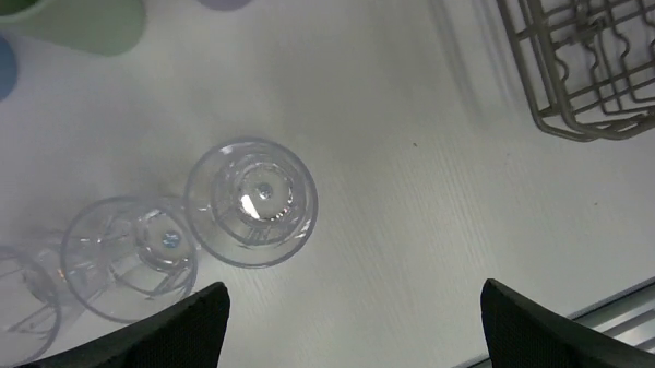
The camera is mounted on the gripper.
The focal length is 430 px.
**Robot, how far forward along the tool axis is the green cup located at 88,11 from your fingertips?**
17 cm

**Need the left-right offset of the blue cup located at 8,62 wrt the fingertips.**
left: 25 cm

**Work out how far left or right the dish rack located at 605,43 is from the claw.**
right: 21 cm

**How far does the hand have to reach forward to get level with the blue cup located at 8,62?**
21 cm

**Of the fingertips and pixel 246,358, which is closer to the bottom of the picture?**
pixel 246,358

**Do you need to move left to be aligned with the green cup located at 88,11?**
yes

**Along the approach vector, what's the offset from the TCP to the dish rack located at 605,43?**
27 cm

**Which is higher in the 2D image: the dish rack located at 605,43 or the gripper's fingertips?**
the dish rack located at 605,43

